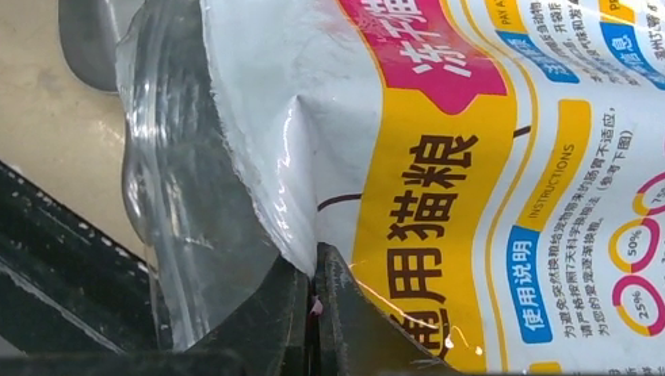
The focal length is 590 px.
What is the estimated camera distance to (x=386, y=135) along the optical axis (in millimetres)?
145

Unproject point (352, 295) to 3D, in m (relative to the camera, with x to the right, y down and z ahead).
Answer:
(0.004, 0.019, 0.107)

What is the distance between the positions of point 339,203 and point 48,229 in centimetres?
33.7

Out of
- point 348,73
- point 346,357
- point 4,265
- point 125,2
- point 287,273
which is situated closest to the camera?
point 346,357

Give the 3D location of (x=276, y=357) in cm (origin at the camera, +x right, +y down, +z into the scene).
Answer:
(-0.7, 2.3, 7.8)

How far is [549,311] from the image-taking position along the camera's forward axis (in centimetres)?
16.5

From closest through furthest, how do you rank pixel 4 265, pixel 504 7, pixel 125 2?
1. pixel 504 7
2. pixel 125 2
3. pixel 4 265

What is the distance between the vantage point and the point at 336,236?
0.501 feet

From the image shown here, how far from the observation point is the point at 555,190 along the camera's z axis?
159 mm

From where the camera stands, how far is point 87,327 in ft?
1.356

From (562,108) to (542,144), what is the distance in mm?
10

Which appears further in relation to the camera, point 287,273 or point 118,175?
point 118,175

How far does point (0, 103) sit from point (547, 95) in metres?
0.397

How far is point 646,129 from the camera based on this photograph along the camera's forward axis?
0.516 feet

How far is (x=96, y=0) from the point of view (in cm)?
39.0

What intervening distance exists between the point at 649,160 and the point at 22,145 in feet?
1.318

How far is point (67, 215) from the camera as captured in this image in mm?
412

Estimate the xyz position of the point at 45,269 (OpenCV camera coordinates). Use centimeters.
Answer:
(-20.8, 5.9, 41.9)

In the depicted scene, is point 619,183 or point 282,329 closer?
point 282,329

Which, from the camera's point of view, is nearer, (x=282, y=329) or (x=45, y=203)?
(x=282, y=329)

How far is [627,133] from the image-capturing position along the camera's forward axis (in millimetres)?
156

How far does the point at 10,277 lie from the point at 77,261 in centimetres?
5.5
